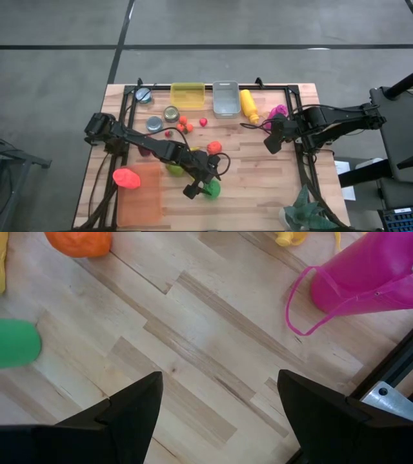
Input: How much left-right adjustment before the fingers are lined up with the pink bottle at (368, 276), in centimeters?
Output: right 11.1 cm
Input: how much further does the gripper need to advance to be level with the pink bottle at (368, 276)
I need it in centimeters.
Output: 6.9 cm
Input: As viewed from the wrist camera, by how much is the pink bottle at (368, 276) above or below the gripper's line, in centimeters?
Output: up 5.0 cm
